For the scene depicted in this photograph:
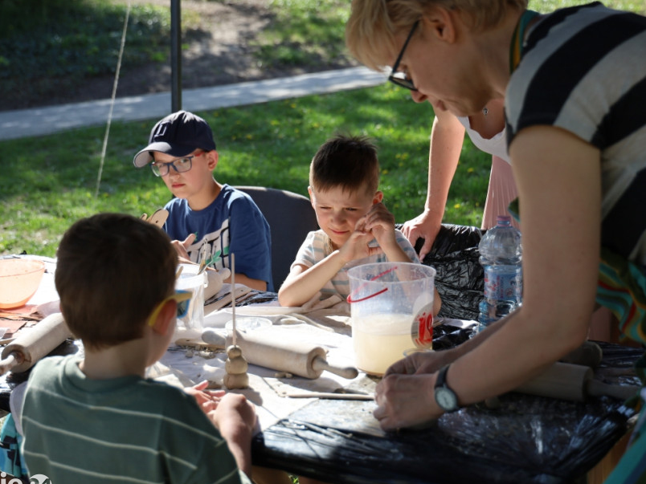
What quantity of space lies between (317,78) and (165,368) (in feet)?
30.7

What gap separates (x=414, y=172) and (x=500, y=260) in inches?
172

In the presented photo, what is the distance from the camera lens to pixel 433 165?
9.90ft

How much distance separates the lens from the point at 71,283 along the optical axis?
1521 millimetres

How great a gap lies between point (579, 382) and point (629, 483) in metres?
0.36

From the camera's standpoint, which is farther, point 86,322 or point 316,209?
point 316,209

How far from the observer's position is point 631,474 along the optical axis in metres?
1.31

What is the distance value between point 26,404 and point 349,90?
28.3 feet

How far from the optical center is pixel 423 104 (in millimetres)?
9005

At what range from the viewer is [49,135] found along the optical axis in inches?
338

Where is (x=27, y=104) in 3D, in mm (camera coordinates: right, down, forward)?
(-3667, -1706, 10229)

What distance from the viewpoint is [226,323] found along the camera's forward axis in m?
2.24

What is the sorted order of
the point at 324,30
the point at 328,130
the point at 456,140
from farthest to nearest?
the point at 324,30
the point at 328,130
the point at 456,140

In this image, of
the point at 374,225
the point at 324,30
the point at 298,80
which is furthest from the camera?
the point at 324,30

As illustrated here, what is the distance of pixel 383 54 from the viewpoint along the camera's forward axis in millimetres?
1533

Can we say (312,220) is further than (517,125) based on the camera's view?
Yes

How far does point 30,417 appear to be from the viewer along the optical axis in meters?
1.56

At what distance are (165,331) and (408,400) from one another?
48 centimetres

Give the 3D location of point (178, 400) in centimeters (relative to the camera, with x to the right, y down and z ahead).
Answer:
(-26, 28, 146)

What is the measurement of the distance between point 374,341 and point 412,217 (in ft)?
13.1

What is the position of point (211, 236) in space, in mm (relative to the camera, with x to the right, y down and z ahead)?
(-418, -21, 3094)

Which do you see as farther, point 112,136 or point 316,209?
point 112,136

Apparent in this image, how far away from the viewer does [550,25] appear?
4.43 ft
